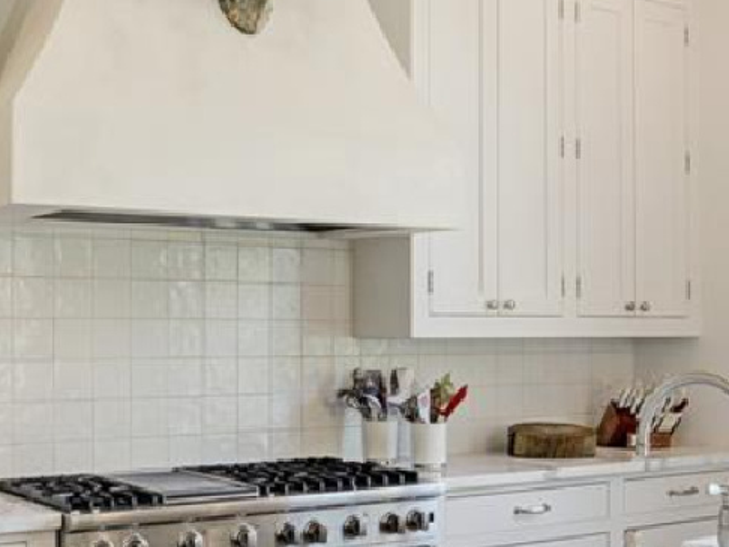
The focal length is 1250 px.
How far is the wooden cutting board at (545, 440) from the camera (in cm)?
435.5
